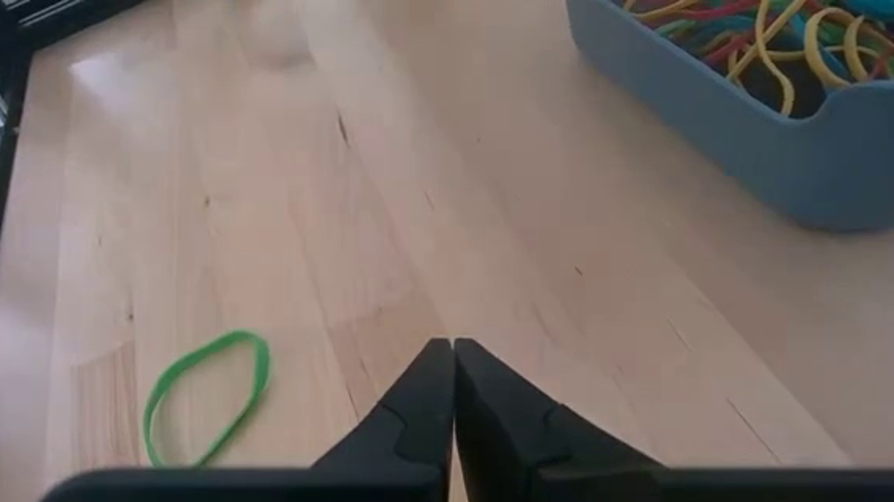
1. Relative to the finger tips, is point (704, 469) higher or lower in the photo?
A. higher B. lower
B. lower
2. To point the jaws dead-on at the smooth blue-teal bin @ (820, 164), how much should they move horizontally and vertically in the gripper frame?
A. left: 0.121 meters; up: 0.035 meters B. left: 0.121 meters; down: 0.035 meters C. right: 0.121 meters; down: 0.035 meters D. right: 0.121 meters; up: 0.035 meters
D. right: 0.121 meters; up: 0.035 meters
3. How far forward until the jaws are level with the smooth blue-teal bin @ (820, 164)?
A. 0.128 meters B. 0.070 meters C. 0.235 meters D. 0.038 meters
B. 0.070 meters
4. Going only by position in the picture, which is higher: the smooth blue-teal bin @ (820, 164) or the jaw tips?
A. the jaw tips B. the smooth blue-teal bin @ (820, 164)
B. the smooth blue-teal bin @ (820, 164)
